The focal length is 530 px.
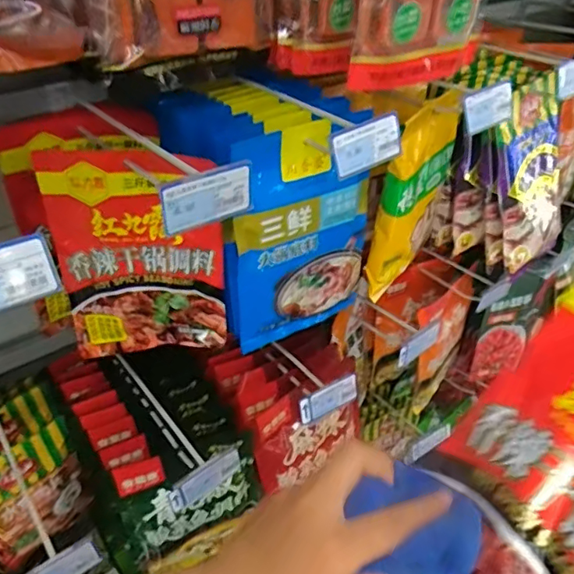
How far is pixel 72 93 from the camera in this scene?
61.7 centimetres

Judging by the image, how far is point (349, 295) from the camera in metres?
0.74

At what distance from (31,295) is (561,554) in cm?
35.1

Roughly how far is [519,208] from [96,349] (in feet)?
2.00

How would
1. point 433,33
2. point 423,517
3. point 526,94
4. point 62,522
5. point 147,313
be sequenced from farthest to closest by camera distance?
point 62,522, point 526,94, point 147,313, point 433,33, point 423,517

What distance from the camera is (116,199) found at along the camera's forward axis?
56.2 cm

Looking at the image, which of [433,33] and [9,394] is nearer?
[433,33]

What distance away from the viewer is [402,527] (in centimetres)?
28.1

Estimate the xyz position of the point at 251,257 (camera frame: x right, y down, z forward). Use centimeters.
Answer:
(-4.0, -3.3, 60.6)

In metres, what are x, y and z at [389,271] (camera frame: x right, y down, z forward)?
(0.138, -0.021, 0.718)

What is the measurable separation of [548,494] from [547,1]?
122.7cm

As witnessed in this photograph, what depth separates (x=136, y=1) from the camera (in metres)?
0.47

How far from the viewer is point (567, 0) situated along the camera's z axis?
1184mm

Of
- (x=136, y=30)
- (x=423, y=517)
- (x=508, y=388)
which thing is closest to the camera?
(x=423, y=517)

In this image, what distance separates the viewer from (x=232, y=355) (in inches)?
32.23

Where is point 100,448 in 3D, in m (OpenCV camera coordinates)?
(-0.251, 0.216, 0.715)

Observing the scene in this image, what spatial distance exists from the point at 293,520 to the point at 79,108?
547 mm

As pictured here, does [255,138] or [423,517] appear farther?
[255,138]

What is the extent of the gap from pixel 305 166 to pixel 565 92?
366mm

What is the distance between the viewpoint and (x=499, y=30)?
3.331 ft

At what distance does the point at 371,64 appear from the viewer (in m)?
0.52

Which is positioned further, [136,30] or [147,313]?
[147,313]

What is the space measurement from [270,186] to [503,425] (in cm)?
35.1
